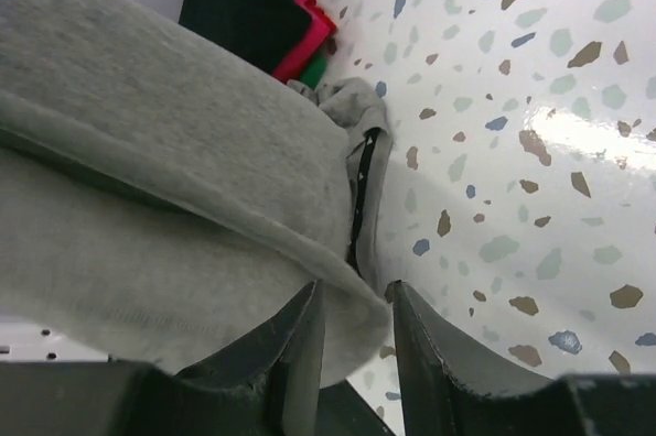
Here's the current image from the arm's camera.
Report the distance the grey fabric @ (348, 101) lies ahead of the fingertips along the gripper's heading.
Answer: 0.248 m
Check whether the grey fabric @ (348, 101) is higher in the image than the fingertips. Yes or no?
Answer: yes
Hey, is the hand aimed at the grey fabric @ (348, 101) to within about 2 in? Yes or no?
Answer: no
